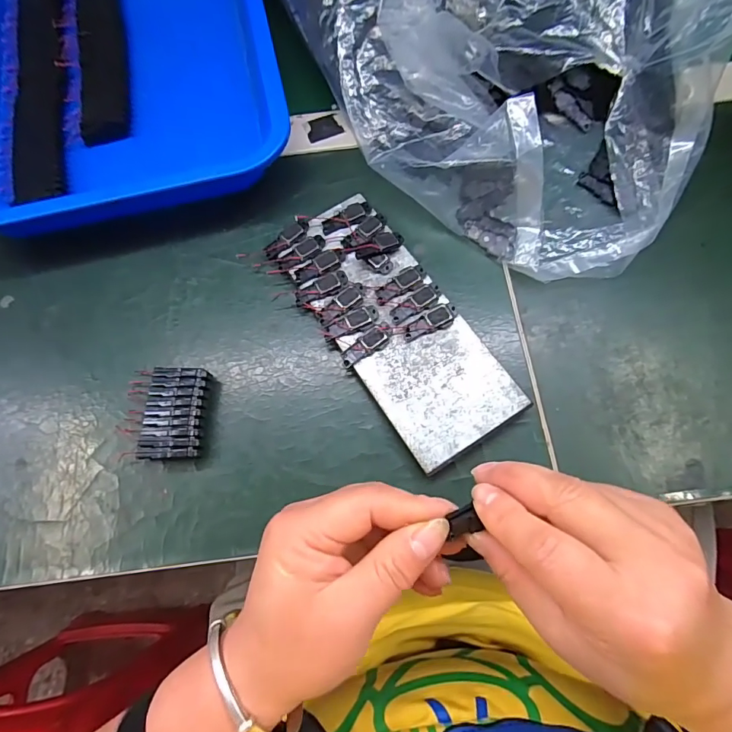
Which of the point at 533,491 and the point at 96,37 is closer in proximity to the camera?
the point at 533,491

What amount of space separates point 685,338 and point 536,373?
105mm

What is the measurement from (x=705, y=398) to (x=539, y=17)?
29.8 centimetres

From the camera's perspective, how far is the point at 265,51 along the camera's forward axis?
0.334m

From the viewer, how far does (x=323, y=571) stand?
7.21 inches

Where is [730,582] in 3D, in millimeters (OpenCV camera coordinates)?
(697, 413, 846)

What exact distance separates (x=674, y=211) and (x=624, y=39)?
0.126m

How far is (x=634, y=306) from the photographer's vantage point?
304 mm

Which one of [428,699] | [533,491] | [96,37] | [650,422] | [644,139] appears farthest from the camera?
[96,37]

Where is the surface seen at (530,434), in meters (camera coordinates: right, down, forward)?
(0.104, 0.043, 0.280)

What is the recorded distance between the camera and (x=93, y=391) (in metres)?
0.295

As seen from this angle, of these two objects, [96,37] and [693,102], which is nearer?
[693,102]

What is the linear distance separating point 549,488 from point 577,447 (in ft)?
0.370

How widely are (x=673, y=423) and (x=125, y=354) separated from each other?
1.191 ft

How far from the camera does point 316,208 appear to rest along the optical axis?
13.20 inches

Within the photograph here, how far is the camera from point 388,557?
185 mm

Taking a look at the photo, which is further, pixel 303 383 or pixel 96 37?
pixel 96 37

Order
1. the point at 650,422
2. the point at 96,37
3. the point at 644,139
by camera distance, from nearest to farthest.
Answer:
the point at 650,422
the point at 644,139
the point at 96,37

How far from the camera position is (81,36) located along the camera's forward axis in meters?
0.387

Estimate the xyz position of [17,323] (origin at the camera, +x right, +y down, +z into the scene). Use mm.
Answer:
(-250, -31, 318)

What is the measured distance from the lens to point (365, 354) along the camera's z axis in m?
0.290

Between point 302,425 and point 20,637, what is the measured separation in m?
1.114

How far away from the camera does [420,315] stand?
29.7cm
